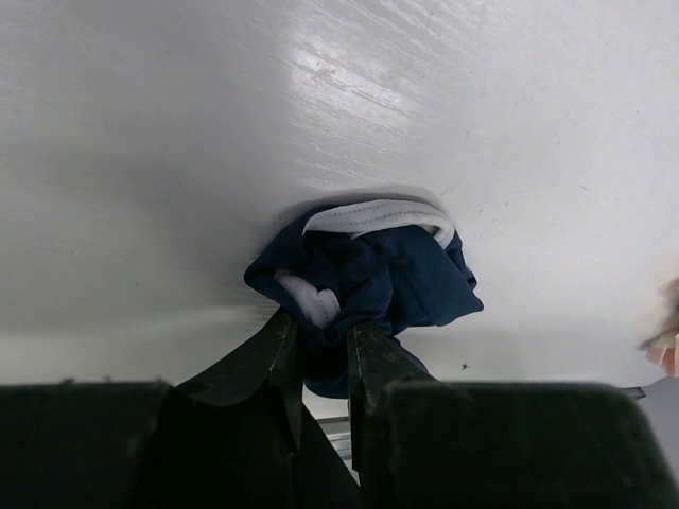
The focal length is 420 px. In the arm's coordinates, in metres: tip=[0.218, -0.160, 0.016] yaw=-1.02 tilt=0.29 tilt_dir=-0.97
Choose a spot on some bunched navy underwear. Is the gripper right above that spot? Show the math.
Bunched navy underwear: pixel (393, 276)
Where the gripper would land: (326, 305)
Gap right in the picture ≈ 0.024 m
Gap up in the picture ≈ 0.009 m
Picture right, in the arm's axes = (cos(yaw), sin(yaw)) = (cos(-1.02), sin(-1.02)) = (0.523, -0.852)
Picture up, in the arm's axes = (-sin(yaw), cos(yaw)) = (0.852, 0.523)
Move = gap right × picture right + gap up × picture up = 0.024 × (0.523, -0.852) + 0.009 × (0.852, 0.523) = (0.020, -0.016) m
Goal = tip + move = (0.218, -0.160) + (0.020, -0.016) = (0.238, -0.176) m
Length of the move = √(0.020² + (-0.016)²) = 0.026 m
Lined up (within 0.02 m)? 0.026 ≥ 0.02, so no
